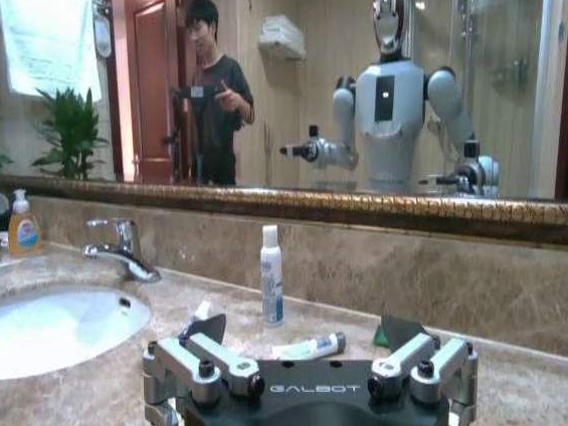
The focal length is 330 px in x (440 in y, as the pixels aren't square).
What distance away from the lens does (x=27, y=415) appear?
426 mm

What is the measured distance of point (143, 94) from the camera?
2714 millimetres

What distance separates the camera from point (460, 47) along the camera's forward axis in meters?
1.965

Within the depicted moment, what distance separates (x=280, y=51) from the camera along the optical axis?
2738 mm

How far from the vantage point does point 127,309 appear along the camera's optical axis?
706 mm

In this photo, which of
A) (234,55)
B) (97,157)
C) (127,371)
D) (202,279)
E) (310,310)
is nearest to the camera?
(127,371)

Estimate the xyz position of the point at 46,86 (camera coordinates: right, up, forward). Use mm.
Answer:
(-1120, 447, 1551)

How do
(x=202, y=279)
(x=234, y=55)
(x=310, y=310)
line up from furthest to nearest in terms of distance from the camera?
1. (x=234, y=55)
2. (x=202, y=279)
3. (x=310, y=310)

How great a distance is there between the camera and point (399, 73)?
1329mm

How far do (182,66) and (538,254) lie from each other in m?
2.555

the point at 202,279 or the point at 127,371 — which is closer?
the point at 127,371

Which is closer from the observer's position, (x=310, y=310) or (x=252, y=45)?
(x=310, y=310)

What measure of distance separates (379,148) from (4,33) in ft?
5.374

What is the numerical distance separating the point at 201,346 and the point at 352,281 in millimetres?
533

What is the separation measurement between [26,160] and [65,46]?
0.454 m

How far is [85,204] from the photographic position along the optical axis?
0.941 meters

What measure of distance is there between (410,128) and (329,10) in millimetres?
1573

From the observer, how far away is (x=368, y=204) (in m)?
0.597

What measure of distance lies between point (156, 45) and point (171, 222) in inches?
88.25

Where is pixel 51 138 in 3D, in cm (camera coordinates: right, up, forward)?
(-97.1, 23.5, 137.2)

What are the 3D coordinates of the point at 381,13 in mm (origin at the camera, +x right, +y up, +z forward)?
(391, 599, 1308)

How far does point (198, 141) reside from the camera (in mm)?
1920

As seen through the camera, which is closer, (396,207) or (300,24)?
(396,207)
